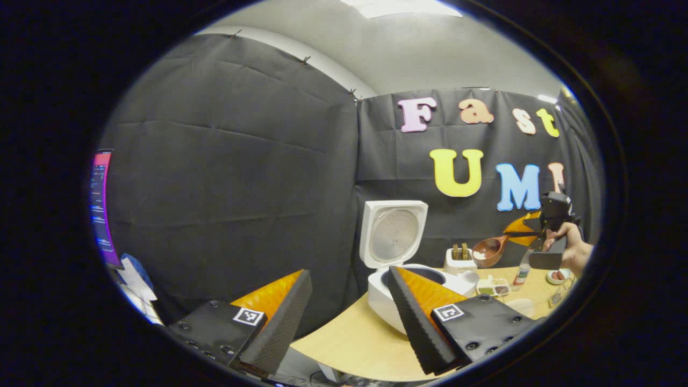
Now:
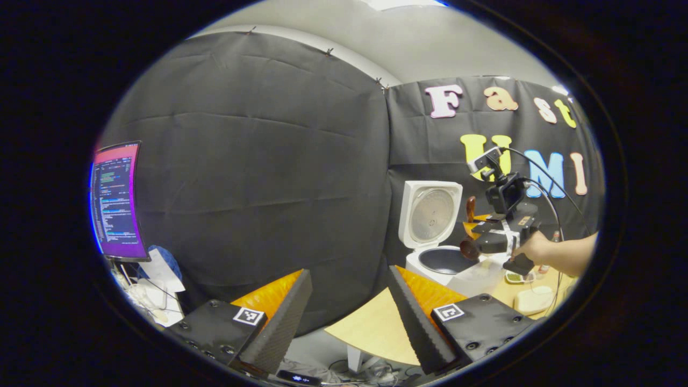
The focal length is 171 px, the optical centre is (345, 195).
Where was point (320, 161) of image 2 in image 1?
[283, 176]
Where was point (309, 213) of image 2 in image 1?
[270, 229]
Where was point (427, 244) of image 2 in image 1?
[390, 263]
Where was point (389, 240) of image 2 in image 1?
[355, 258]
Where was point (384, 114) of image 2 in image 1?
[354, 127]
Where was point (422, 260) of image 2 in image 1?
[384, 281]
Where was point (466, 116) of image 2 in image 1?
[437, 130]
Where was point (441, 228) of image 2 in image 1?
[405, 247]
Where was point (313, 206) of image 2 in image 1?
[274, 223]
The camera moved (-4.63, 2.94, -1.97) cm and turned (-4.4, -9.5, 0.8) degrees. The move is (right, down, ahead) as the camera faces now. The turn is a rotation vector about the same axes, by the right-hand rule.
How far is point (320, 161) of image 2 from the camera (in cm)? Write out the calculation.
In image 1: (283, 176)
Lens distortion: small
With the camera's turn undone = (283, 176) rotated by (4.4, 9.5, -0.8) degrees = (313, 164)
Parallax in x = 313 - 320 = -7 px, too small to triangulate
Depth by eye: about 86.3 cm
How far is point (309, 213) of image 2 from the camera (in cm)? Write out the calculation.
In image 1: (270, 229)
Lens distortion: too large to triangulate
Depth by eye: about 83.0 cm
